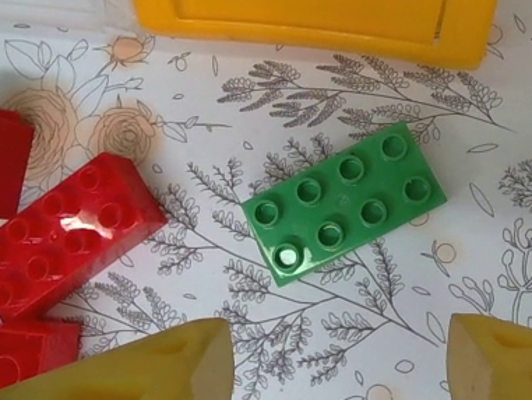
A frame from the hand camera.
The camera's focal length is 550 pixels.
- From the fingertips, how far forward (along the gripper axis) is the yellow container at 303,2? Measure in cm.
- 10.8 cm
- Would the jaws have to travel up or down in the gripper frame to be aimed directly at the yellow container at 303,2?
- Up
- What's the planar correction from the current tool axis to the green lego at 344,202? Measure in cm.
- Right by 0.3 cm, then down by 2.6 cm
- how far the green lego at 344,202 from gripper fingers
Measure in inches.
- 3.5 in
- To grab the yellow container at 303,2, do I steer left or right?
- Left
